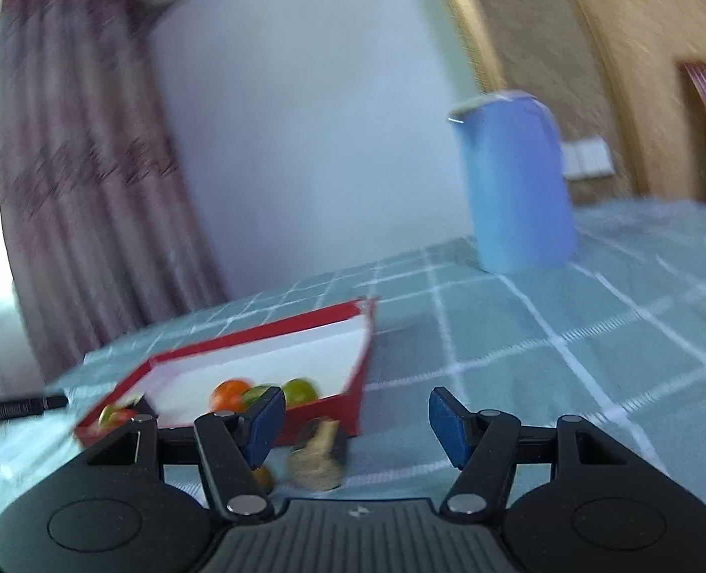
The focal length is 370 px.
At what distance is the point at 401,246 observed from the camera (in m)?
1.22

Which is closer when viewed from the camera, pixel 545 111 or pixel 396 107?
pixel 545 111

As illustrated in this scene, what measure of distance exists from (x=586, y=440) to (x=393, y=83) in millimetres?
1187

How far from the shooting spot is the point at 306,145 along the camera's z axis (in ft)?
4.02

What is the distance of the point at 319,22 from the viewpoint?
1.05 m

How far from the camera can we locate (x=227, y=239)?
4.874 ft

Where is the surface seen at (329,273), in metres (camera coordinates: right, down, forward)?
(-0.047, -0.026, 0.771)

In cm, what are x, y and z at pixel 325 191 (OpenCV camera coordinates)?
(-9.4, -32.5, 125.7)

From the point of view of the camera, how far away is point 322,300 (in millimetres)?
599

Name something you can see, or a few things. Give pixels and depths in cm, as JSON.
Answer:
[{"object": "box", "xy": [357, 392], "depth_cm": 26.2}, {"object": "brownish fruit", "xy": [317, 460], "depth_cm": 18.9}]

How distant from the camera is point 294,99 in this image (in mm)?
1184

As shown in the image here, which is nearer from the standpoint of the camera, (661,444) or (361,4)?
(661,444)

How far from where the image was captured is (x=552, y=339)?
27.2 centimetres

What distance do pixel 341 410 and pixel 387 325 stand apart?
189 millimetres

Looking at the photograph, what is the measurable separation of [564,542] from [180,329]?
783 millimetres

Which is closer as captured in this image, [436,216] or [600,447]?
[600,447]

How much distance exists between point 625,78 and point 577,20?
0.20 m

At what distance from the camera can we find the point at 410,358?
0.33 meters
